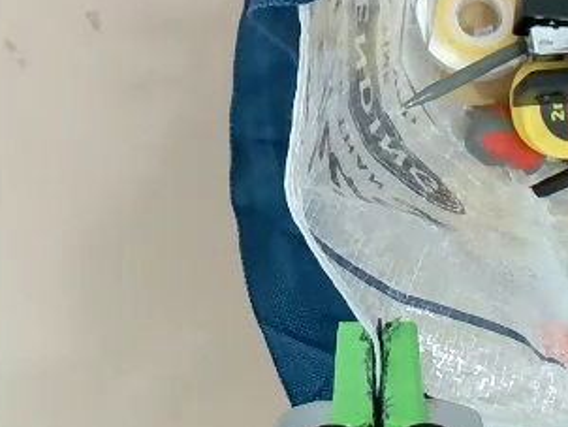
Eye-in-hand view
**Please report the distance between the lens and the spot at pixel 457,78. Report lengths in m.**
0.348m

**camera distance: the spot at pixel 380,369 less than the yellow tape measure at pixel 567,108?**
Yes

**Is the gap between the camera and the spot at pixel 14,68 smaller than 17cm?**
No

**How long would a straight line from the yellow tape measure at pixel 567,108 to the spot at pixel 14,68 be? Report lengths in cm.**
32.8cm

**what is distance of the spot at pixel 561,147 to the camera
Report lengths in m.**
0.336m

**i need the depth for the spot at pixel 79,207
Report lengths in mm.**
424mm

